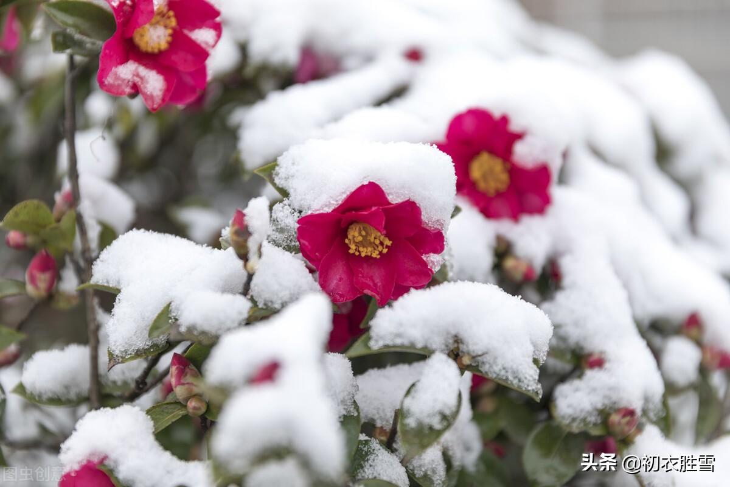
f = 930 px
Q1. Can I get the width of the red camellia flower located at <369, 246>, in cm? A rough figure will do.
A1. 6 centimetres.

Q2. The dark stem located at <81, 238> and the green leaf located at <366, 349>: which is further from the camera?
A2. The dark stem.

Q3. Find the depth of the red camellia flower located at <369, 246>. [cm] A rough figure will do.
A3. 39 centimetres.

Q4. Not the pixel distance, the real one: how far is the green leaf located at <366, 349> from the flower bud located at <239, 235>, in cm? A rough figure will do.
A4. 7 centimetres.

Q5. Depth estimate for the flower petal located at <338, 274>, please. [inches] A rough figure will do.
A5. 15 inches.

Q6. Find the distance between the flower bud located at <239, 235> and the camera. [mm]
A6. 383 millimetres.

